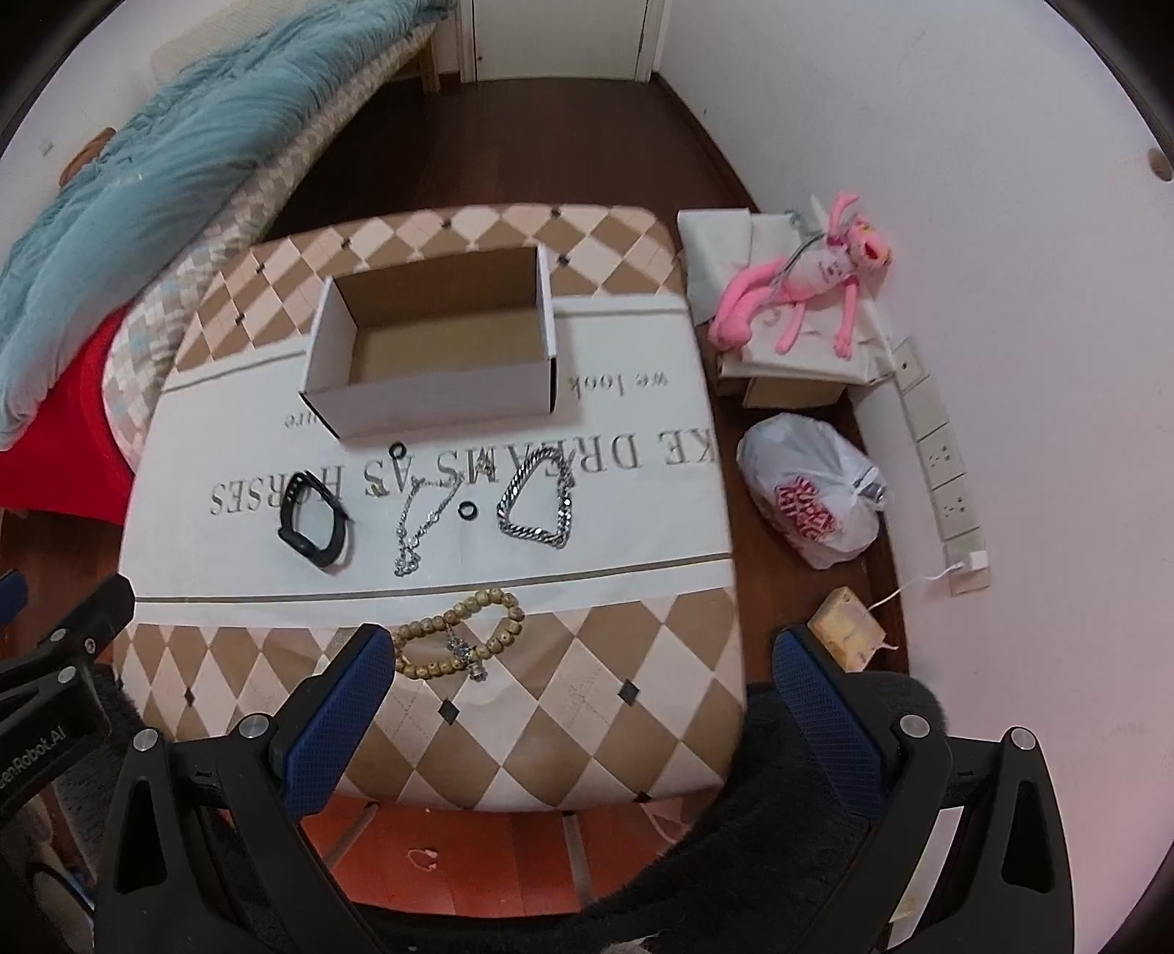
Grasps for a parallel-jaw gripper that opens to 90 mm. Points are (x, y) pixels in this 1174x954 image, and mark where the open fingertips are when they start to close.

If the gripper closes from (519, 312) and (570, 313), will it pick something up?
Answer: Yes

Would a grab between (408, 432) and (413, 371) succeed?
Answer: Yes

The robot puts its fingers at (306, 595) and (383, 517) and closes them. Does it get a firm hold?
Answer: No

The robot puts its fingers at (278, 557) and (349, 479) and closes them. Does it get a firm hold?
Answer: Yes

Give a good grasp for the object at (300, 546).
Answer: [[283, 551], [343, 485]]

